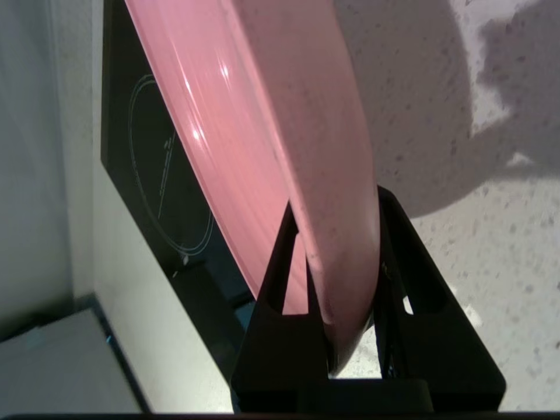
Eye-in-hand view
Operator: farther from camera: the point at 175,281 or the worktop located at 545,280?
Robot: The point at 175,281 is further away.
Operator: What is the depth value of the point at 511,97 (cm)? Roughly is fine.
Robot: About 15 cm.
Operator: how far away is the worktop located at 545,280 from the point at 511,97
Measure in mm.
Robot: 82 mm
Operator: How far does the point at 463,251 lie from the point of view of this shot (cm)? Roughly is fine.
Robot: It's about 19 cm away.
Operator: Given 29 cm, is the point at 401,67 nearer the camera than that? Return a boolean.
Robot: true
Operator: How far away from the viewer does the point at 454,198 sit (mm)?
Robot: The point at 454,198 sits about 184 mm away.
